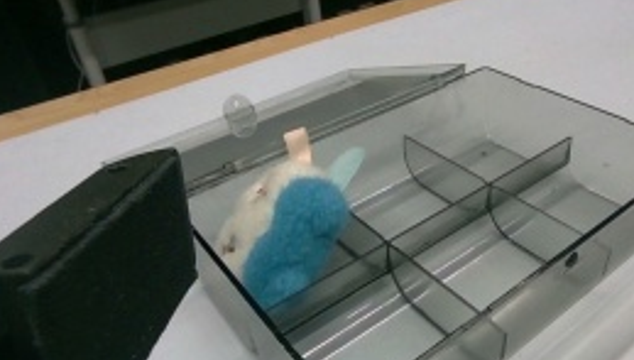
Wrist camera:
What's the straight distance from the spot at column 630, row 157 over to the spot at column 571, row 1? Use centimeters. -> 35 cm
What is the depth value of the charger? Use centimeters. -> charger not found
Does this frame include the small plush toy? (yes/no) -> yes
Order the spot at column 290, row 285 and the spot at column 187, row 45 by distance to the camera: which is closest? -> the spot at column 290, row 285
